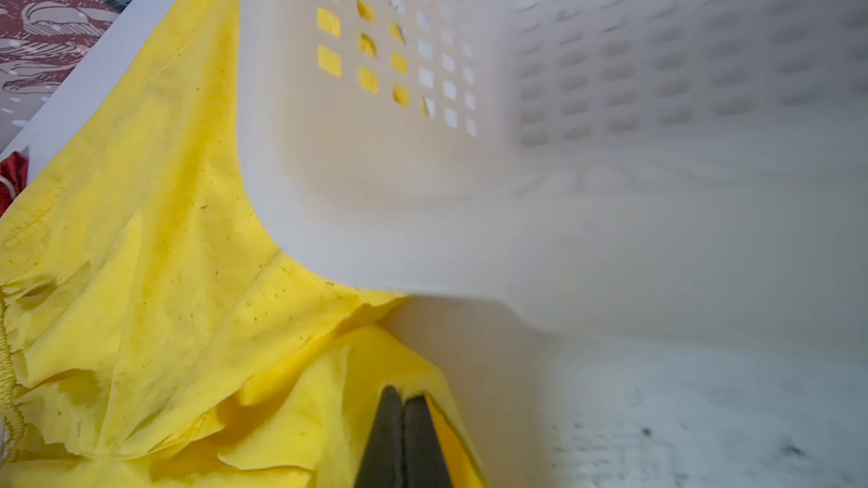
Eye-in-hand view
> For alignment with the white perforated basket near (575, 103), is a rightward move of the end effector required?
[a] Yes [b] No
[a]
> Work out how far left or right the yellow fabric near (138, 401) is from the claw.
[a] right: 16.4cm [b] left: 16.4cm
[b]
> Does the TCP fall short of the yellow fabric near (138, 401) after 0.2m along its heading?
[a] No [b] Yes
[a]
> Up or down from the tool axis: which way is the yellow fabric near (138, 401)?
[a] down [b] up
[a]
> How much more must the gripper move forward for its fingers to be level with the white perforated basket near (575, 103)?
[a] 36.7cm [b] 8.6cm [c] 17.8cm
[b]
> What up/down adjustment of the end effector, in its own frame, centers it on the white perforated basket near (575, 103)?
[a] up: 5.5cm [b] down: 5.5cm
[a]
